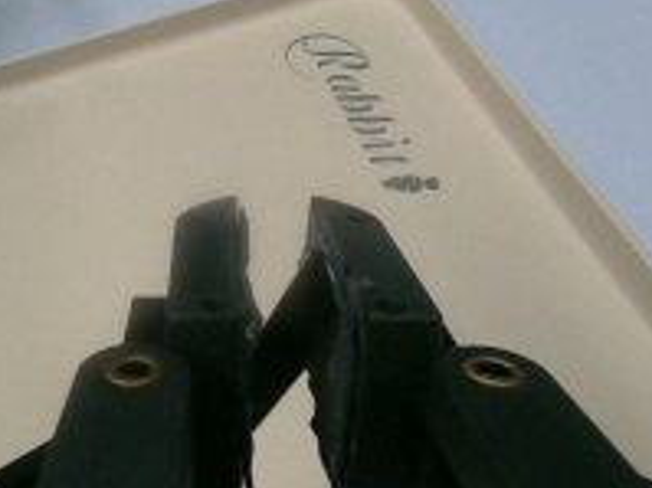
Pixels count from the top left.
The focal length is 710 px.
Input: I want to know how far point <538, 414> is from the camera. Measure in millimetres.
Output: Around 71 millimetres.
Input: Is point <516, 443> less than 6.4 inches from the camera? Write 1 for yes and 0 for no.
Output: 1
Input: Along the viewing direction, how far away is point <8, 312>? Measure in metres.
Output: Around 0.238 metres.
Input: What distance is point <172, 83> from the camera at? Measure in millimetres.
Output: Around 305 millimetres.
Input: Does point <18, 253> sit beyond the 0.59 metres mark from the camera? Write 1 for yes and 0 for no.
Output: 0
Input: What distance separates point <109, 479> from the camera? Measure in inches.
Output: Around 2.3 inches.
